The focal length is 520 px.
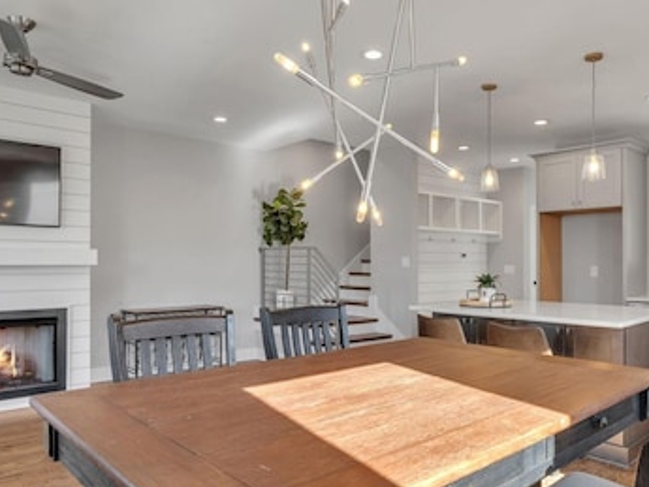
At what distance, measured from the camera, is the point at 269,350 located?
2269 millimetres

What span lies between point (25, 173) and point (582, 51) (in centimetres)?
438

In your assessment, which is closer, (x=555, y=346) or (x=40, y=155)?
(x=555, y=346)

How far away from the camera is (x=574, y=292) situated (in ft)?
19.4

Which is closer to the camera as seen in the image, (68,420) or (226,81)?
(68,420)

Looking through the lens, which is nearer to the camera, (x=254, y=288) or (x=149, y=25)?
(x=149, y=25)

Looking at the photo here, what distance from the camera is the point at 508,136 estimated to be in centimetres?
556

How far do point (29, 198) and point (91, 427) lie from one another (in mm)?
3916

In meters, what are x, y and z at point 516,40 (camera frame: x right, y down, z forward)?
(1.22, -1.27, 3.24)

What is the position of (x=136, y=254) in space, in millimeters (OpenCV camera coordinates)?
(-2002, 138, 5825)

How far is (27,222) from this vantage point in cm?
456

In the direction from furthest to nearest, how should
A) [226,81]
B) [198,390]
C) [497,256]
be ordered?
[497,256], [226,81], [198,390]

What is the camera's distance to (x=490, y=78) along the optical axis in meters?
3.86

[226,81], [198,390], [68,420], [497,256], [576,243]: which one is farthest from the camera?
[497,256]

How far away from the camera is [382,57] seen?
3.58m

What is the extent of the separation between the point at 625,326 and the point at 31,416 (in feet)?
14.5

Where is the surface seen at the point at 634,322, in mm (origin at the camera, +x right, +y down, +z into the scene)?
(1839, 470, 2905)

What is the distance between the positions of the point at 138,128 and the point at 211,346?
14.1ft

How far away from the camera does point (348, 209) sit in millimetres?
7863

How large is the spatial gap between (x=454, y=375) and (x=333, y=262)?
582cm

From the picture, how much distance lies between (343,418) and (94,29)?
308cm

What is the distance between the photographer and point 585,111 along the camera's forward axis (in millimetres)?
4647

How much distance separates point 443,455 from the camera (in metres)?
0.96
